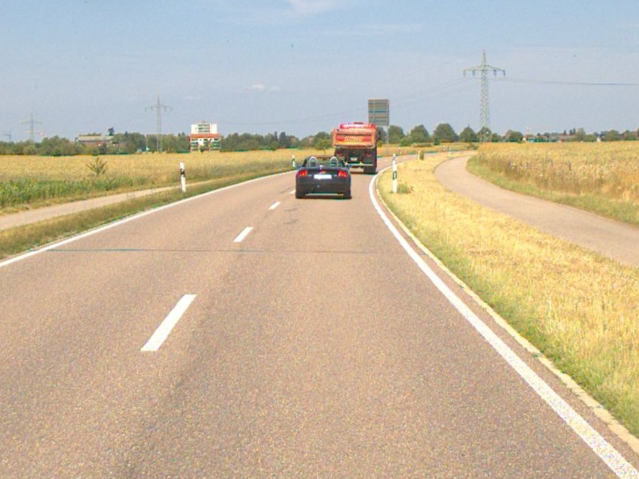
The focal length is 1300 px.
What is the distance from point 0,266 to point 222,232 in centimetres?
743

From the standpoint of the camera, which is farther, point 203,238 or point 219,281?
point 203,238

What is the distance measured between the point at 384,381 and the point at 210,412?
1.56 metres

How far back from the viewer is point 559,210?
128 ft

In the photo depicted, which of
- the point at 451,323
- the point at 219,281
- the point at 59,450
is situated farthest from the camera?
the point at 219,281

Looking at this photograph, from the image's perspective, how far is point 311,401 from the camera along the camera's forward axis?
822 cm

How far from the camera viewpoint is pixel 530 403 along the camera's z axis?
27.0ft

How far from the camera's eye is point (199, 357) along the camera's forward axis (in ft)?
32.1

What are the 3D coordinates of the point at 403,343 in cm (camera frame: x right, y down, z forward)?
(68, 80, 1056)

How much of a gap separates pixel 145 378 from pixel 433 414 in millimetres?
2175

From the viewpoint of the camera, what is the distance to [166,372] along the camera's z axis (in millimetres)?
9135

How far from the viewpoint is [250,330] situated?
11.2 metres

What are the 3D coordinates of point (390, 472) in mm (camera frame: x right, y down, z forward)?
(341, 1070, 6362)

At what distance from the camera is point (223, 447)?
6.86 m

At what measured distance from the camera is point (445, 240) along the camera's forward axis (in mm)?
21291

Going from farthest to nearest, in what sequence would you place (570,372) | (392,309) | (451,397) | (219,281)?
(219,281) > (392,309) > (570,372) > (451,397)

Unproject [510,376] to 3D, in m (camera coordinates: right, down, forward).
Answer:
(1.33, 0.91, 9.13)

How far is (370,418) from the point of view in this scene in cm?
749

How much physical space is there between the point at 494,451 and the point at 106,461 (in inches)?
77.6

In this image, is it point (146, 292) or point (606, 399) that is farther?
point (146, 292)

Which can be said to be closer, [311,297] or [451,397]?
[451,397]

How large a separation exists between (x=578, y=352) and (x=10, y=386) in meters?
4.28

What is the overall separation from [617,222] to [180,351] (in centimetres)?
2474
